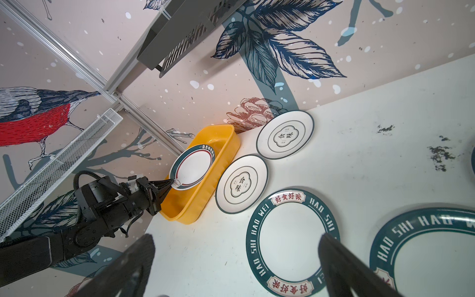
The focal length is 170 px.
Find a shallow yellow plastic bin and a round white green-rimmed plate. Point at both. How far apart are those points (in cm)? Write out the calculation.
Shallow yellow plastic bin: pixel (203, 201), depth ≈ 50.9 cm
Round white green-rimmed plate: pixel (192, 167), depth ≈ 61.1 cm
Difference across the image ≈ 10.5 cm
Depth difference = 61.1 - 50.9 = 10.2 cm
Total distance = √(difference across the image² + depth difference²) = √(10.5² + 10.2²) = 14.6 cm
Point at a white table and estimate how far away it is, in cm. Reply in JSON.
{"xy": [372, 143], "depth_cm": 34.2}
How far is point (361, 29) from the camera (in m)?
0.373
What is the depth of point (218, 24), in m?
0.298
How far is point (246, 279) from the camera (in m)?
0.329
